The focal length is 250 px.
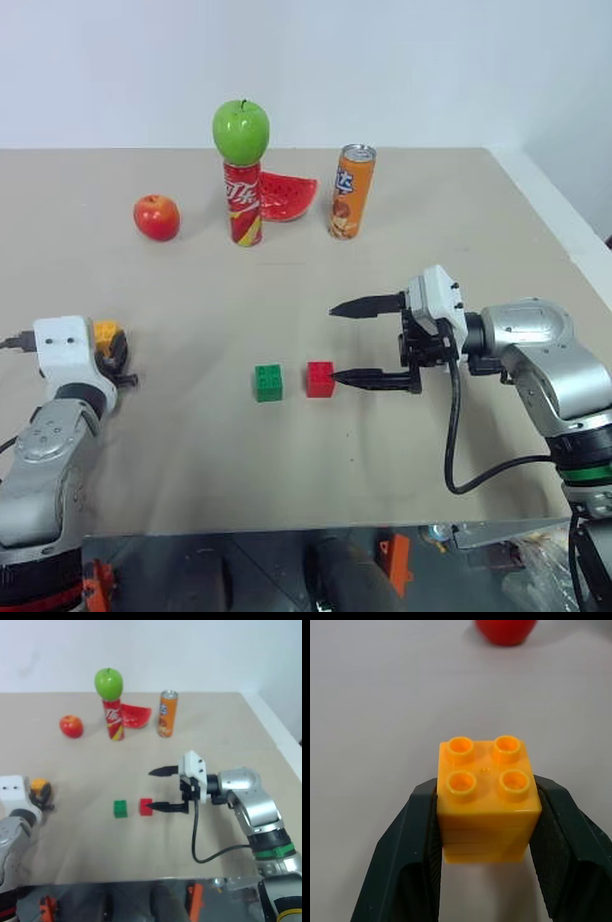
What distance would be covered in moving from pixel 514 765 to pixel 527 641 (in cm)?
22.7

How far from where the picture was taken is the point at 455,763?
87 mm

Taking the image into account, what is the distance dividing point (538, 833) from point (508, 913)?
0.035 m

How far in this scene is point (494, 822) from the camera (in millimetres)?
77

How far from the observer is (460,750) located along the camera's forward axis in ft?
0.300

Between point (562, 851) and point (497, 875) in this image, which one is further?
point (497, 875)

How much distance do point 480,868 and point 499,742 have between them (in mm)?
50

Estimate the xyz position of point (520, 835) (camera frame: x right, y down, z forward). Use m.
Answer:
(0.020, 0.022, 0.083)

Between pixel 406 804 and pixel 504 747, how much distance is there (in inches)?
1.58

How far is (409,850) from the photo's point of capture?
0.060m

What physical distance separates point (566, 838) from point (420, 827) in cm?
3.7

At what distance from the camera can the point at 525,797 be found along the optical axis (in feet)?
0.248

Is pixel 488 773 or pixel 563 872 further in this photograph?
pixel 488 773

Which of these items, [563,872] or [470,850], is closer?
[563,872]

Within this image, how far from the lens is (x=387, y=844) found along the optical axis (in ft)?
0.208

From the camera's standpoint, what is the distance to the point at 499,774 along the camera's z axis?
0.275 feet

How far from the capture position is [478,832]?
0.081 m

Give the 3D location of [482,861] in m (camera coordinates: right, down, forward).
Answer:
(0.009, 0.036, 0.098)

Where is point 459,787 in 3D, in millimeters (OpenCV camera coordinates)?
(0, 5, 80)

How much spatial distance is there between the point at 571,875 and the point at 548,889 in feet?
0.046

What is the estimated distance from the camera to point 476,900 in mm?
91
